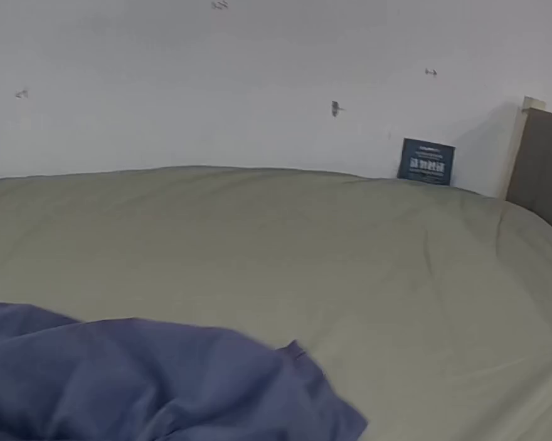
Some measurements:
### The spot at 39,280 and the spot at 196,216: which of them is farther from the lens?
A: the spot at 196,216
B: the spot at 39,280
A

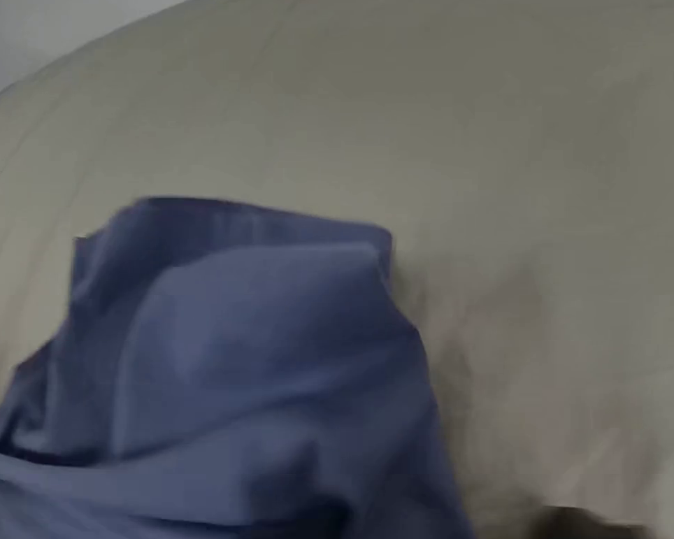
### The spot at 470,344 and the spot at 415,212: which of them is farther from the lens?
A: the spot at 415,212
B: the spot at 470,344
A

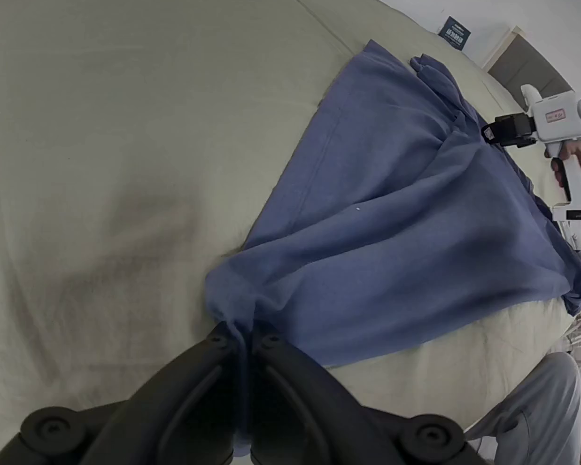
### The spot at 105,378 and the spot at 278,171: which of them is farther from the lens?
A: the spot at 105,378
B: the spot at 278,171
B

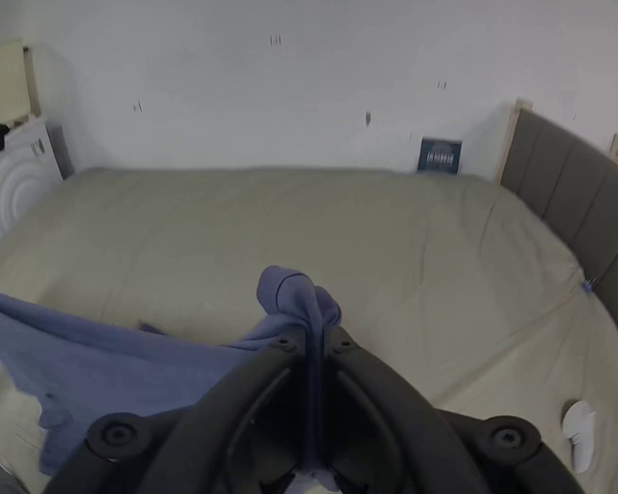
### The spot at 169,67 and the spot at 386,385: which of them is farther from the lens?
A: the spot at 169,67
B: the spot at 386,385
A

